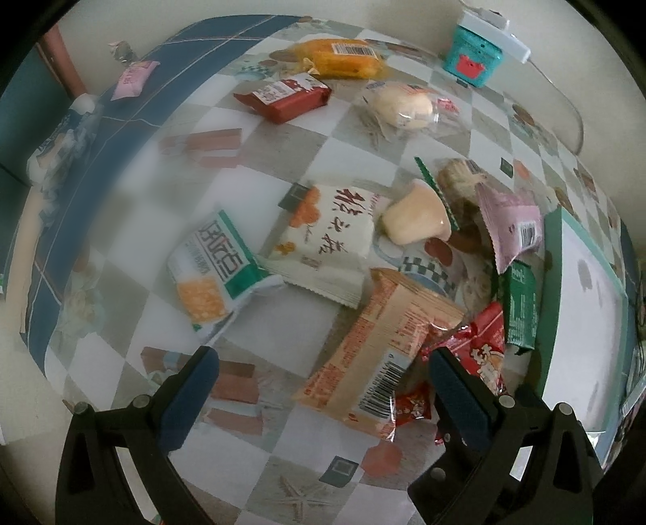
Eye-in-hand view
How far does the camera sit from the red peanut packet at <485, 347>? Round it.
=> about 0.13m
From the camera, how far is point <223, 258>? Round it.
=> about 0.14m
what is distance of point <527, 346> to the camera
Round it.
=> about 0.14m
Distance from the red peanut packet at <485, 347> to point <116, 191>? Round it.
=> about 0.34m
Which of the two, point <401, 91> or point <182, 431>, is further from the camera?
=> point <401, 91>
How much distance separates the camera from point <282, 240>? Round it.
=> about 0.16m
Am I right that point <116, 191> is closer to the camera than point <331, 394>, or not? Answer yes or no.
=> no
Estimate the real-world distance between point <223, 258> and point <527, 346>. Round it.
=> about 0.23m
